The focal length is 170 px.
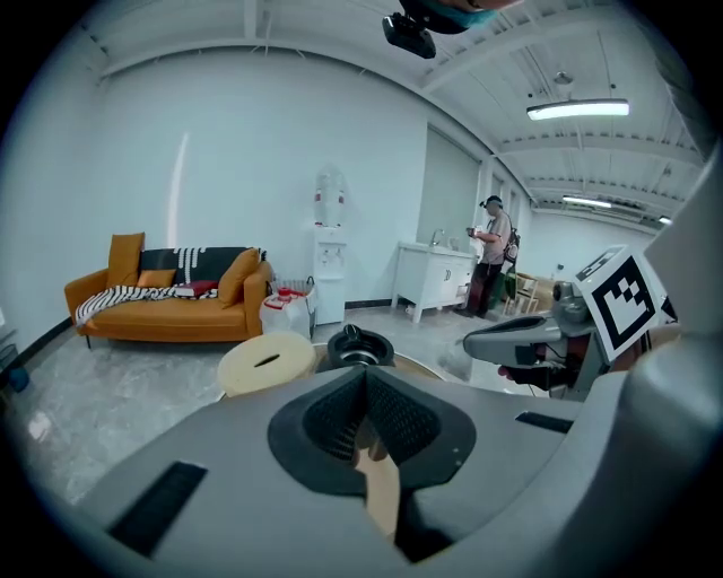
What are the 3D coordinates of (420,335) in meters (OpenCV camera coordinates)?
(0.548, 0.484, 1.534)

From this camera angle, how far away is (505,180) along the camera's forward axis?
2788mm

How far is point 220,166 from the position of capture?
1.016 metres

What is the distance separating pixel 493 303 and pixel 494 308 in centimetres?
20.4

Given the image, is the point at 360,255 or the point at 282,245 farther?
the point at 360,255

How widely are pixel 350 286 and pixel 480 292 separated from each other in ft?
5.719

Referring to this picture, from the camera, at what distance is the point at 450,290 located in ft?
6.244

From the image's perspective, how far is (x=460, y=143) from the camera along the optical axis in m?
2.071

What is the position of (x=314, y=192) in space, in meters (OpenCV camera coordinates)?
(-0.443, -0.851, 1.431)

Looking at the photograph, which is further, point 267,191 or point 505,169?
point 505,169

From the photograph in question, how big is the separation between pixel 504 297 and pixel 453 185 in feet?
7.435

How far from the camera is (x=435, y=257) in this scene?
1624 millimetres

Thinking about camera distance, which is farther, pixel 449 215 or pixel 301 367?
pixel 449 215

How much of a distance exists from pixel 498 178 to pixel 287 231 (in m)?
4.263

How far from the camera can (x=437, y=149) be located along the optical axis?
190.7 centimetres

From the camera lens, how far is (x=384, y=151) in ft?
5.161

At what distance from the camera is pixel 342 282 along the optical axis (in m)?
1.491
